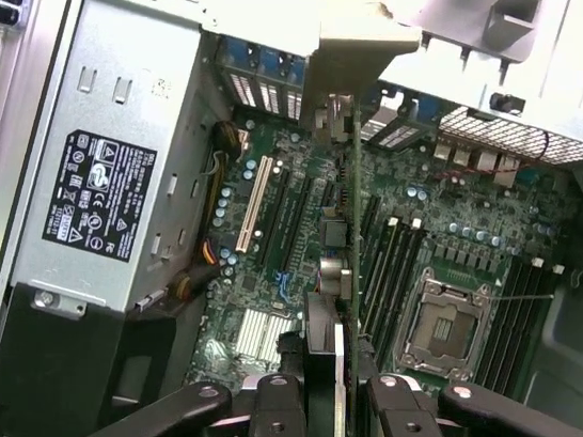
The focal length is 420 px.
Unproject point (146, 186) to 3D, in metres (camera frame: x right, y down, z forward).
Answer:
(-0.080, -0.018, 0.236)

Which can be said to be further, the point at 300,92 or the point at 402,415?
the point at 300,92

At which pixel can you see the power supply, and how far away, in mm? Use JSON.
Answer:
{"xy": [98, 190], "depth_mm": 235}

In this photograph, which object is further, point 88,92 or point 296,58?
point 296,58

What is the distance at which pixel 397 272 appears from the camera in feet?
1.245

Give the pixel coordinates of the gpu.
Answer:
(357, 233)

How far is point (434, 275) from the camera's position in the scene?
38.0cm

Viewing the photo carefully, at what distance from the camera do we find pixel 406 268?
0.377 m

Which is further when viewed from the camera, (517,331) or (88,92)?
(517,331)

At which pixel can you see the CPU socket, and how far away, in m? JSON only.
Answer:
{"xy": [445, 317], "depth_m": 0.379}

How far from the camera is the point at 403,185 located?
0.380 m

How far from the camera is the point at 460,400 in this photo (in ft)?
0.328

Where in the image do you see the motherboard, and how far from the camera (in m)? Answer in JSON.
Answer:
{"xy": [451, 211], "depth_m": 0.380}

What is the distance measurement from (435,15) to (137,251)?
1.123 feet

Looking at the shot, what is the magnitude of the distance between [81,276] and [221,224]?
0.502ft

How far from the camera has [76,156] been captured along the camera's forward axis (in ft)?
0.770

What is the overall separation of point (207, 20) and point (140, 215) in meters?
0.112

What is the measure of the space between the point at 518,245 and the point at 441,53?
0.635 ft

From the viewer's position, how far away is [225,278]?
0.381 meters

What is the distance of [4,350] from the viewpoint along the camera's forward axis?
0.778 ft

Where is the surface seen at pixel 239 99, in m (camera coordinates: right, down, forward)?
(-0.043, -0.098, 0.352)
